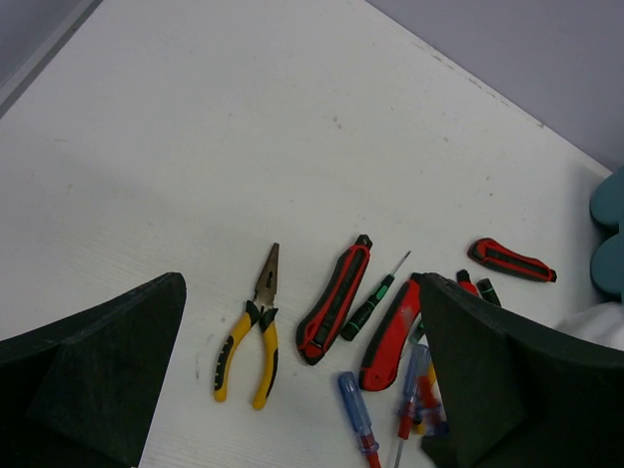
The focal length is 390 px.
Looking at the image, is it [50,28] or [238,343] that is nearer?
[238,343]

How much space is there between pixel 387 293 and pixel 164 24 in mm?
404

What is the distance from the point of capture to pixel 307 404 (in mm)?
386

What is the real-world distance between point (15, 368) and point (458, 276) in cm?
50.0

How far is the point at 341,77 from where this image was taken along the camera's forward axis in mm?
528

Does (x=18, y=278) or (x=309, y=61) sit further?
(x=309, y=61)

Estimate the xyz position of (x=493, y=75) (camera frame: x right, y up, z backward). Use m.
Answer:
(0.300, 0.262, -0.637)

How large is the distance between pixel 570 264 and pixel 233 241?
1.739 ft

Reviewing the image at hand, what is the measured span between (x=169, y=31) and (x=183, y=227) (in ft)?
0.77

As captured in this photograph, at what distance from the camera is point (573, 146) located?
0.70 m

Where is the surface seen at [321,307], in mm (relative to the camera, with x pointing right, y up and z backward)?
(10, -77, -405)

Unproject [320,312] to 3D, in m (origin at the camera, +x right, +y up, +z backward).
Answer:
(0.009, -0.081, -0.402)

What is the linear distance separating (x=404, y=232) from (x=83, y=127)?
374 mm

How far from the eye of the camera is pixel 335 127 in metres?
0.50

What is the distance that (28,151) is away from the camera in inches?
13.98

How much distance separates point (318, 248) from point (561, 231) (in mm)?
434

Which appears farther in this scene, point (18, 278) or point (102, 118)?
point (102, 118)

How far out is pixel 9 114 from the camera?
359 millimetres

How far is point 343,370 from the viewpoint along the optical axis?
1.347ft

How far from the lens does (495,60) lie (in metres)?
0.61

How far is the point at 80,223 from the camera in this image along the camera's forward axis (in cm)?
35.5

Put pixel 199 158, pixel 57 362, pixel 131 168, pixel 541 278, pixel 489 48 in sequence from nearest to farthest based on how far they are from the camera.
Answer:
pixel 57 362 < pixel 131 168 < pixel 199 158 < pixel 541 278 < pixel 489 48

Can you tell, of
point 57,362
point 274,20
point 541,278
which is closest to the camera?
point 57,362
